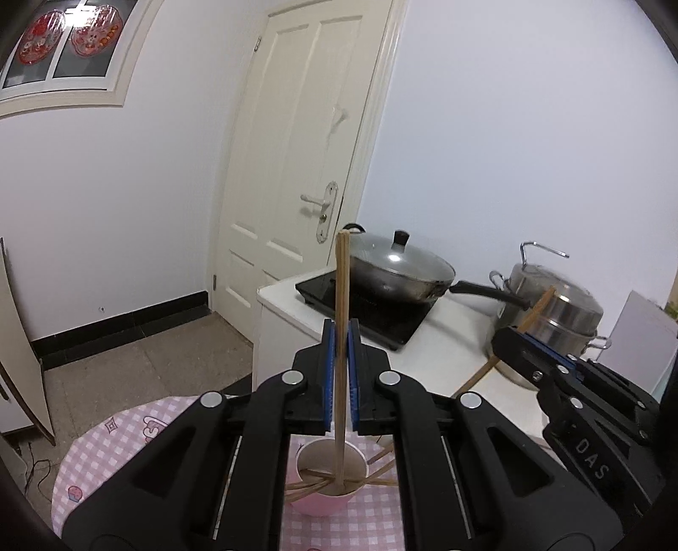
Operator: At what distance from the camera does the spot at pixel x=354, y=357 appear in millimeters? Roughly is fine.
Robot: 92
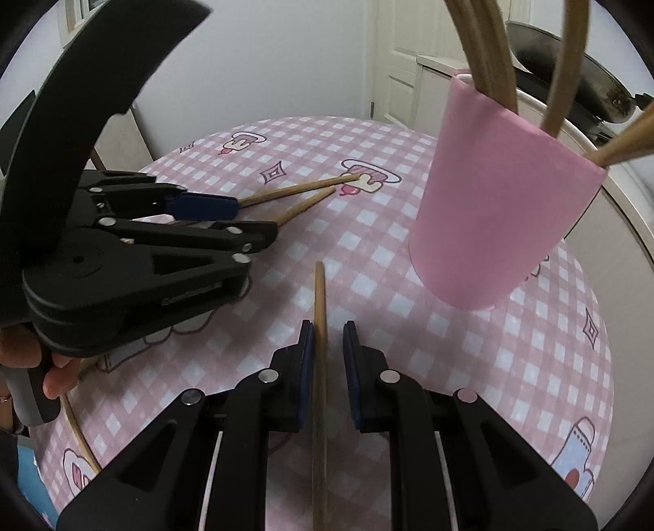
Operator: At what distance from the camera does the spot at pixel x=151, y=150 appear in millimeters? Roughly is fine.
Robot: 1124
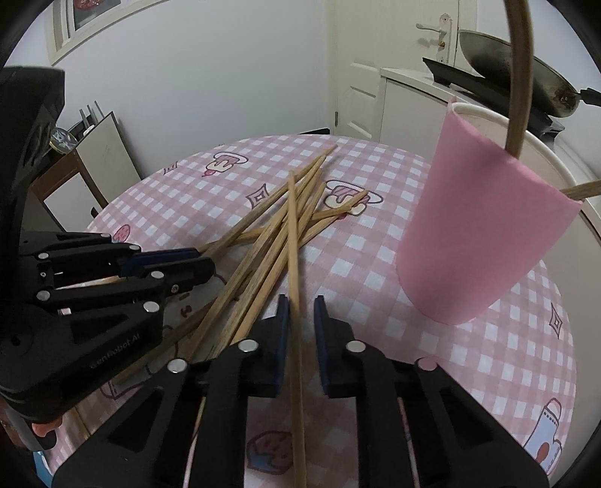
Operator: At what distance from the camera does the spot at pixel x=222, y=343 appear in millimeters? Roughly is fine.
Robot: 117
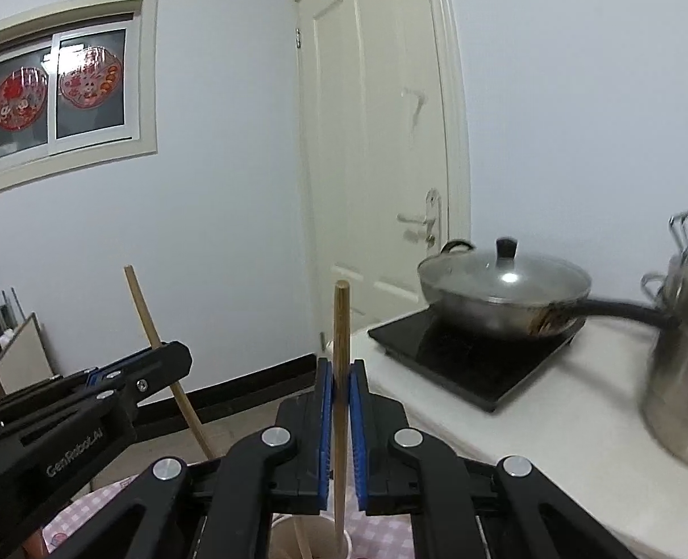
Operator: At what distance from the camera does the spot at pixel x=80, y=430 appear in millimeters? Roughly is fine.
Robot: 69
